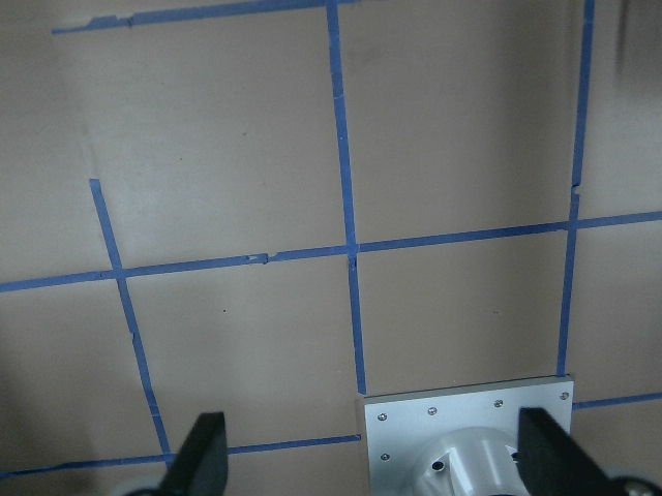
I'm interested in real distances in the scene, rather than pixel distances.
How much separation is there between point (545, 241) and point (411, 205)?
0.15 meters

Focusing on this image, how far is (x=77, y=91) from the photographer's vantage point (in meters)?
0.44

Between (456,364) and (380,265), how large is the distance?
160mm

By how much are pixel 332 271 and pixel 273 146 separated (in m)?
0.15

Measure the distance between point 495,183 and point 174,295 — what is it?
0.36 meters

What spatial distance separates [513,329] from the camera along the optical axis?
0.55m

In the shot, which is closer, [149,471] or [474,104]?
[474,104]

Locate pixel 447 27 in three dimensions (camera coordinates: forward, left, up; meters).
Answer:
(0.440, -0.102, 0.200)

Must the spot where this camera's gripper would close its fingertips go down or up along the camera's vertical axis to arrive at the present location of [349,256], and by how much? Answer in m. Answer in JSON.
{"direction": "up", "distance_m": 0.047}

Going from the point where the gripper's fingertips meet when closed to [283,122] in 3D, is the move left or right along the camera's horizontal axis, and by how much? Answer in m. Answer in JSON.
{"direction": "left", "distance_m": 0.062}

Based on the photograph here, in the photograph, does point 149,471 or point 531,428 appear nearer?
point 531,428

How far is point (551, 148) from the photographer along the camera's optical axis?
19.03 inches

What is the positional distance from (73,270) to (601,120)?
1.837 feet

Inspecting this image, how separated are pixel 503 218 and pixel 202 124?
32.1 centimetres

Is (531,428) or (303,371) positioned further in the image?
(303,371)

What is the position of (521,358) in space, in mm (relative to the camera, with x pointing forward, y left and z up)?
(567, -219, -134)

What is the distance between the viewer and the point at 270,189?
481 mm

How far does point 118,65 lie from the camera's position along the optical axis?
434 millimetres

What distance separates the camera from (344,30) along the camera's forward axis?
1.429 feet

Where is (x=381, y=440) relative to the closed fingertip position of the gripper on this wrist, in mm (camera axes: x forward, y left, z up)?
(428, -44, -181)

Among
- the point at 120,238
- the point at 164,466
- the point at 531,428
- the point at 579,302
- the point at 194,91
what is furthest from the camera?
the point at 164,466

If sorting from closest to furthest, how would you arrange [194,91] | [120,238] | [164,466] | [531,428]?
[531,428]
[194,91]
[120,238]
[164,466]

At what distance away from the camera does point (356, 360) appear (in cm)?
55.5

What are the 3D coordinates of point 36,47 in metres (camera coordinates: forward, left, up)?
(0.425, 0.269, 0.177)

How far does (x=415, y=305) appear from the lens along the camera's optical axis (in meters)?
0.54

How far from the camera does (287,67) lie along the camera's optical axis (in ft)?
1.46

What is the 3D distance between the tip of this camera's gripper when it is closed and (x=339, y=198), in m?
0.35
